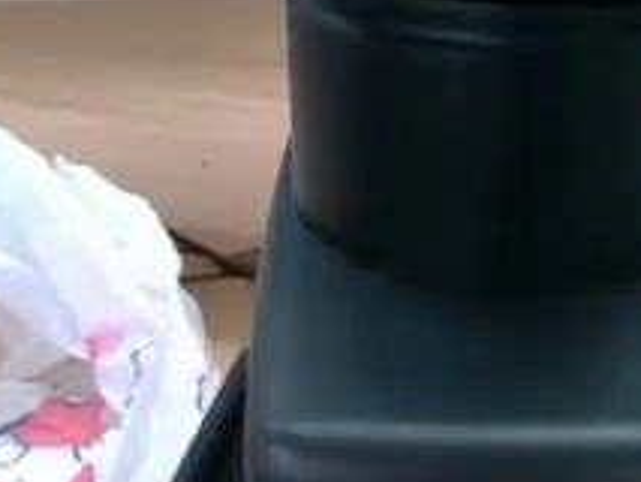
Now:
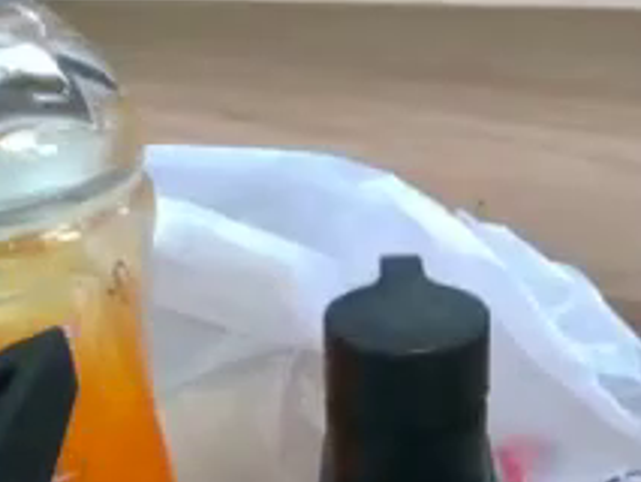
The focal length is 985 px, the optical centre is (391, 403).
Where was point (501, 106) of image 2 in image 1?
[208, 79]
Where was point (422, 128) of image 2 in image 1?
[154, 100]
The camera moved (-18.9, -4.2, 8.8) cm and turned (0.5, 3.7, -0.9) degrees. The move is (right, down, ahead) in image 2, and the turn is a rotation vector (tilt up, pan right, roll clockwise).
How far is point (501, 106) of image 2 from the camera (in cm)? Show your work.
In image 1: (208, 79)
Lens distortion: small
Without the rotation = (208, 79) rotated by (-0.5, -3.7, 0.9) degrees = (147, 81)
Parallax in x = 147 − 501 = -354 px
Pixels from centre = 147 − 391 = -244 px
Depth = (focal length × move right − pixels from centre × move ahead) ÷ parallax = (985 × (-18.9) − (-244) × 8.8) ÷ (-354) = (-18616.5 − (-2147.2)) ÷ (-354) = -16469.3 ÷ (-354) = 46.5 cm
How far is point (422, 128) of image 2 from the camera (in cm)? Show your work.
In image 1: (154, 100)
Lens distortion: small
Without the rotation = (154, 100) rotated by (-0.5, -3.7, 0.9) degrees = (91, 100)
Parallax in x = 91 − 422 = -331 px
Pixels from centre = 91 − 391 = -300 px
Depth = (focal length × move right − pixels from centre × move ahead) ÷ parallax = (985 × (-18.9) − (-300) × 8.8) ÷ (-331) = (-18616.5 − (-2640)) ÷ (-331) = -15976.5 ÷ (-331) = 48.3 cm
